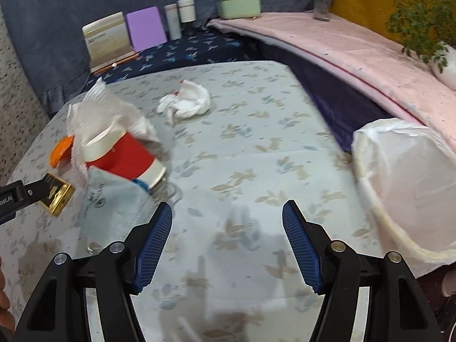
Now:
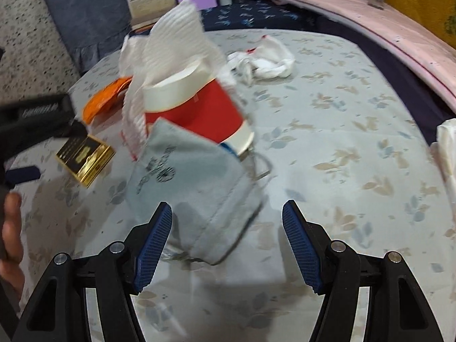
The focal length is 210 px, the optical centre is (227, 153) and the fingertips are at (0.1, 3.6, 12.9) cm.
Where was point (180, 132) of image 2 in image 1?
[104, 174]
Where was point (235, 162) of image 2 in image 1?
[142, 191]
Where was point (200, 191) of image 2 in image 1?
[119, 212]
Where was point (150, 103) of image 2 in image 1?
[86, 156]
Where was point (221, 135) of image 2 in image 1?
[134, 173]
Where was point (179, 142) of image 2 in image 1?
[105, 181]
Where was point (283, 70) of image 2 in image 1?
[197, 109]
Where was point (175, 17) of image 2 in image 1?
[94, 93]
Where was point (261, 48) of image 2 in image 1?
[183, 90]
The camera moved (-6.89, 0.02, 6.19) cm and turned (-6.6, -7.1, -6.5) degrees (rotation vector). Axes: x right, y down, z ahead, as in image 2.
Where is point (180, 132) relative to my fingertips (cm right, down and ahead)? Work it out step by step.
Match in image 1: (104, 174)
Lens distortion: too large to triangulate
Depth by eye ≈ 13.7 cm
Right of the camera = (x − centre x) × depth / focal length = (180 − 227) × 13.7 / 210 = -3.1 cm
Down from the camera = (y − centre y) × depth / focal length = (132 − 153) × 13.7 / 210 = -1.4 cm
Offset = (right, down, depth) − fingertips = (-3.1, -1.4, 13.7) − (0.1, 3.6, 12.9) = (-3.2, -5.0, 0.8) cm
Between the fingers? no
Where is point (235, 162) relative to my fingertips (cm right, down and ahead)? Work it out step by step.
Match in image 1: (142, 191)
Lens distortion: too large to triangulate
Depth by eye ≈ 14.6 cm
Right of the camera = (x − centre x) × depth / focal length = (235 − 227) × 14.6 / 210 = 0.6 cm
Down from the camera = (y − centre y) × depth / focal length = (162 − 153) × 14.6 / 210 = 0.6 cm
Offset = (right, down, depth) − fingertips = (0.6, 0.6, 14.6) − (0.1, 3.6, 12.9) = (0.5, -3.0, 1.7) cm
Between the fingers? no
